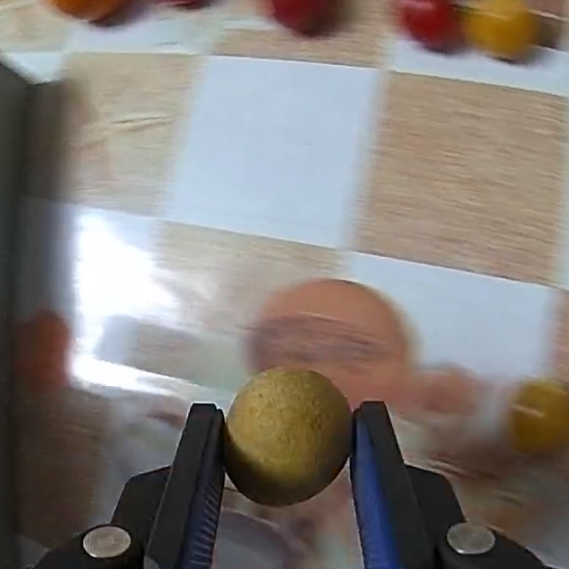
Do you think the rough tan round fruit @ x=285, y=452 is narrow enough for the gripper fingers if they open to 1 centimetre?
a. No
b. Yes
a. No
If the rough tan round fruit @ x=285, y=452 stays put, does the tray @ x=0, y=183 need a nudge closer to the camera or farther from the camera to meet it?
a. closer
b. farther
a. closer
right or left: where does the tray @ x=0, y=183 have to go to get to the rough tan round fruit @ x=285, y=452?
a. left
b. right
b. right
Which way, up or down in the image, would the tray @ x=0, y=183 have to slide to end up at the rough tan round fruit @ x=285, y=452?
a. up
b. down
b. down
